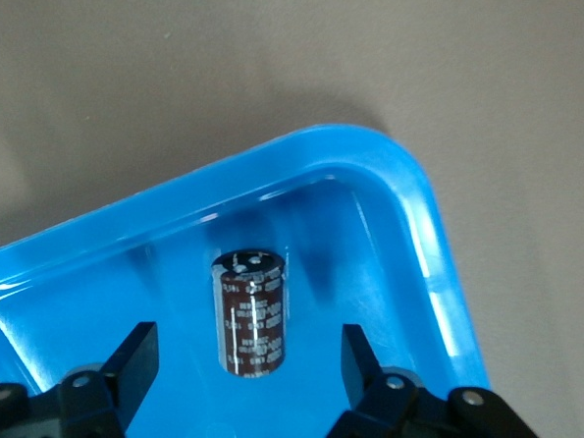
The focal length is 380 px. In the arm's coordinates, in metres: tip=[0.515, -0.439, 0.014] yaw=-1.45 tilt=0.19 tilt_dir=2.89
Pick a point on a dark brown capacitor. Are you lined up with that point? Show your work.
Dark brown capacitor: pixel (249, 313)
Going straight down, the gripper lands at: (249, 350)
Error right in the image ≈ 0.003 m
Error up in the image ≈ 0.024 m
Image right, in the arm's axes = (cos(yaw), sin(yaw)) = (cos(-1.45), sin(-1.45)) = (0.121, -0.993)
Image up, in the arm's axes = (-sin(yaw), cos(yaw)) = (0.993, 0.121)
Move = error right · image right + error up · image up = 0.003 · (0.121, -0.993) + 0.024 · (0.993, 0.121) = (0.024, 0.000) m
Goal = tip + move = (0.515, -0.439) + (0.024, 0.000) = (0.539, -0.439) m
Distance to move = √(0.024² + 0.000²) = 0.024 m
Lined up (within 0.02 m)? 0.024 ≥ 0.02, so no
